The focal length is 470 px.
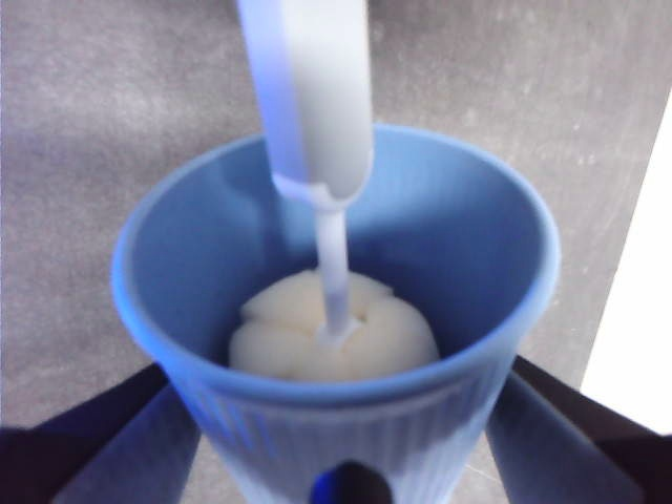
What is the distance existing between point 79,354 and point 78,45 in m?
0.119

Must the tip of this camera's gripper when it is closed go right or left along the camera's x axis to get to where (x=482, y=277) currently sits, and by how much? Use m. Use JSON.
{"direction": "right", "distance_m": 0.032}

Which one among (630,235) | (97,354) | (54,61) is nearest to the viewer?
(54,61)

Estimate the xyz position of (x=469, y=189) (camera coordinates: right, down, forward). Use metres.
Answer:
(0.028, -0.014, 0.106)

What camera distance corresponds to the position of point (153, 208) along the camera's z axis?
89 millimetres

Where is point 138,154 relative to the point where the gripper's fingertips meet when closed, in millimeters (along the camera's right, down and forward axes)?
(-81, -64, 53)

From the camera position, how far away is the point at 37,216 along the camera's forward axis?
0.557ft

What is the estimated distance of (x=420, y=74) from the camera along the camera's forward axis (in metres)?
0.285

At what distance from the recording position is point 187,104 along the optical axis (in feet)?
0.637

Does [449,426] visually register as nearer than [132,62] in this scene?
Yes

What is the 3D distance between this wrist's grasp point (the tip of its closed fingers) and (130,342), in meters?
0.122

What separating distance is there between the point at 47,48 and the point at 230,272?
10.8 centimetres

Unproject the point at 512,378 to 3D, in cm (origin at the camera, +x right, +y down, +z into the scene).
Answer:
(3.3, 2.5, 9.3)

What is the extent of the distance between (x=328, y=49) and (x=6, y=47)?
140 millimetres

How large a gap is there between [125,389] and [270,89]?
0.189 ft

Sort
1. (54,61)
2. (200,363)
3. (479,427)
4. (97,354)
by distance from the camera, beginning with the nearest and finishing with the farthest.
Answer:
(200,363) → (479,427) → (54,61) → (97,354)

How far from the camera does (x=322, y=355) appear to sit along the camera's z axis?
103mm

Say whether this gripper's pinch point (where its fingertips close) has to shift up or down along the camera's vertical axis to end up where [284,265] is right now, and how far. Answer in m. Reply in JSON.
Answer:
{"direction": "up", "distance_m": 0.022}

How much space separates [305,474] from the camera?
7.6 centimetres

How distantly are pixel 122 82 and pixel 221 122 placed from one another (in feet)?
0.139

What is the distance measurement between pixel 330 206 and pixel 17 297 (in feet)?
0.498

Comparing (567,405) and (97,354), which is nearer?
(567,405)

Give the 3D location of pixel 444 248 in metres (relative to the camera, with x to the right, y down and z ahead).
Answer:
(0.025, -0.001, 0.119)

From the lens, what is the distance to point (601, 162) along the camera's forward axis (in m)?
0.538

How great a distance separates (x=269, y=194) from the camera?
0.386 feet

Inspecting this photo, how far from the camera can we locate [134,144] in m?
0.185
